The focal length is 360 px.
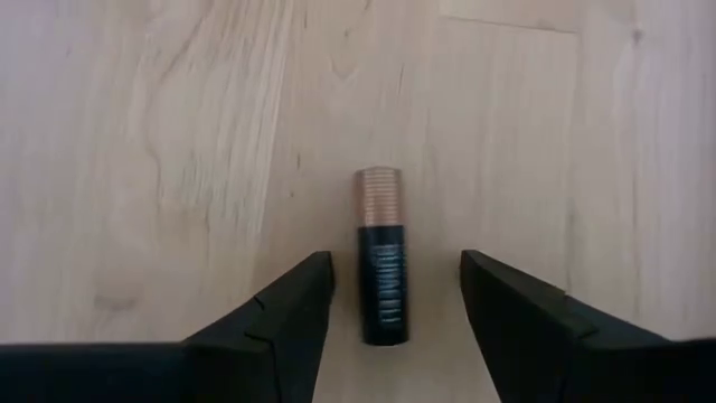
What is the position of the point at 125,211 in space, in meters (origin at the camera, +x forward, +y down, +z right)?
(0.102, 0.002, -0.066)

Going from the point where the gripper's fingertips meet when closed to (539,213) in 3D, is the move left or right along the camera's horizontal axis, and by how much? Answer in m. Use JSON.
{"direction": "right", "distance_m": 0.041}

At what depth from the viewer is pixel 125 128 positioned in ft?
0.342

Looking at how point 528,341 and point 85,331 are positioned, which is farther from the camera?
point 85,331

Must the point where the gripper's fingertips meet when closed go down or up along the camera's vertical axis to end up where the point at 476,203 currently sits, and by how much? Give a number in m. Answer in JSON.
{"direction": "up", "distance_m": 0.019}

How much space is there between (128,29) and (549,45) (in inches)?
4.98

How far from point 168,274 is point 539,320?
0.305ft

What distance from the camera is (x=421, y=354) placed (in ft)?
0.331

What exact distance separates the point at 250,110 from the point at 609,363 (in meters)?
0.100

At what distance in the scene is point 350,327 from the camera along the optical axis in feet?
0.332

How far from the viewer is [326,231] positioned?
0.103 metres

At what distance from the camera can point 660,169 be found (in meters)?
0.107

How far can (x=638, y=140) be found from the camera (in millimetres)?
108

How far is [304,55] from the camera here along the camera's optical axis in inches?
4.24

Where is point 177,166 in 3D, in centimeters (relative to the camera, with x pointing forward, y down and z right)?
(10.4, -1.1, -5.2)

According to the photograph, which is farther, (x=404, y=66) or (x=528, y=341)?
(x=404, y=66)

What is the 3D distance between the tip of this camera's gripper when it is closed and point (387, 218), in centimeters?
1.6

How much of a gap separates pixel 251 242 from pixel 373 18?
75mm

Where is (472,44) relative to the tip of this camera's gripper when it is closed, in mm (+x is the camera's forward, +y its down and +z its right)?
(0, -67, 23)

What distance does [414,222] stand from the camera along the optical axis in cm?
10.4

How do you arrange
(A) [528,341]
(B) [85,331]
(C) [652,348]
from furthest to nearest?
(B) [85,331], (A) [528,341], (C) [652,348]

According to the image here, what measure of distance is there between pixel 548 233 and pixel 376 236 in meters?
0.050

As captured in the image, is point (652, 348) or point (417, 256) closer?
point (652, 348)

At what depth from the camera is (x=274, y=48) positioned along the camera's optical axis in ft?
0.353

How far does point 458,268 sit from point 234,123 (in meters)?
0.076

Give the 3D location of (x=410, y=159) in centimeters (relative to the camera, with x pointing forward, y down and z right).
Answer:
(10.6, -1.3, 1.4)

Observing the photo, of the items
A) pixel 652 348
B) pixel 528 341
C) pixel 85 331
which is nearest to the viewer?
pixel 652 348
